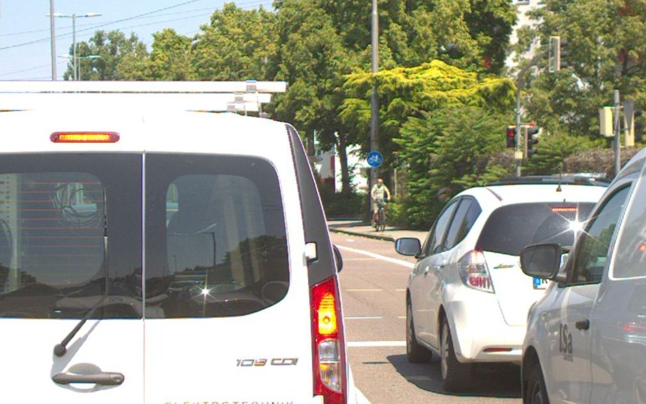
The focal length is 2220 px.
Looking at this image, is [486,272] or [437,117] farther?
[437,117]

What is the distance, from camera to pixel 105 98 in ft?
24.8

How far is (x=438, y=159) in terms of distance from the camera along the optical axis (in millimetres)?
75069

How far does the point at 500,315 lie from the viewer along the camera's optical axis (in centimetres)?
1579

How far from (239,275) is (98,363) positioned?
869 millimetres

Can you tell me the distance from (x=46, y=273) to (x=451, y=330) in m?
8.06

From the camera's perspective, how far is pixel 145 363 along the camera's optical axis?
7.21 meters

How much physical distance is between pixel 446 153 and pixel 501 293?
2335 inches

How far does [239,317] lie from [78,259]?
2.01m

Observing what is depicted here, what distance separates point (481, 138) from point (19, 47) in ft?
143

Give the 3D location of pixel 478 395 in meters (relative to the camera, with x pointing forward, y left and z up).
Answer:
(16.14, -1.13, -1.39)

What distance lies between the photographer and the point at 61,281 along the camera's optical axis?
925 centimetres

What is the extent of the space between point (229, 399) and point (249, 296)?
1.76 ft

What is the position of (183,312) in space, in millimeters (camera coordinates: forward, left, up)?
(7262, 458, -360)

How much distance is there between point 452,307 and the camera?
16841 millimetres

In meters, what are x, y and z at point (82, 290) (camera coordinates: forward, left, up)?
(8.97, 0.97, -0.36)

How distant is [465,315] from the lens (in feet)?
52.6

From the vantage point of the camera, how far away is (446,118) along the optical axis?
75.5 meters

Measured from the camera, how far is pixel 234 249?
793cm
